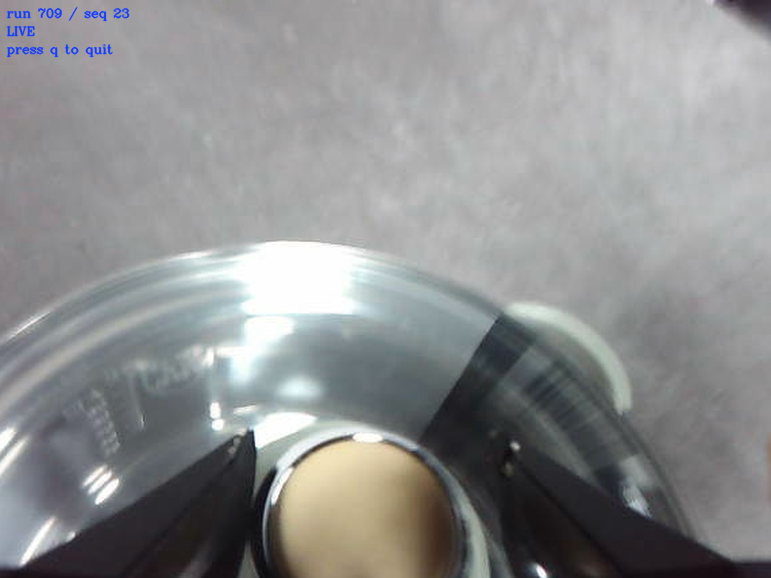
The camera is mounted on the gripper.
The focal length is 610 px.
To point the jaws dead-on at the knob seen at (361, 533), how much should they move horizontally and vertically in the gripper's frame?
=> left: 0.2 cm and down: 1.1 cm
